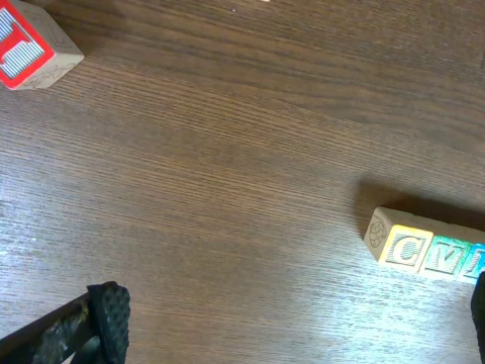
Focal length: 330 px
Input: Should the gripper go up or down in the onboard camera view so it's aimed squarely at the block near (19, 43)?
Output: Head up to aim at the block near (19, 43).
Input: Does reaching the block near (19, 43) mean moving the hand left or right?
Output: left
Input: How far forward along the gripper's pointing direction does the block near (19, 43) sit relative to the gripper's fingertips?
Output: 9.2 cm ahead.
